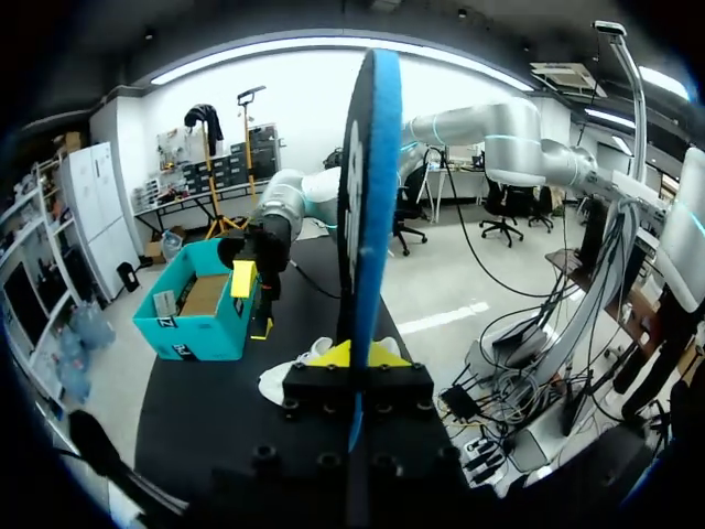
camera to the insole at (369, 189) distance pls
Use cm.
Approx. 5 centimeters.

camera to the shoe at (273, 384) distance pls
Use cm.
Approx. 38 centimeters.

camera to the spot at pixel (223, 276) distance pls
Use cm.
Approx. 78 centimeters.

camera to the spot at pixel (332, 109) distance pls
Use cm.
Approx. 264 centimeters.

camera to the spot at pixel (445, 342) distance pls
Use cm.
Approx. 139 centimeters.

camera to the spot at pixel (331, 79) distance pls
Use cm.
Approx. 242 centimeters.

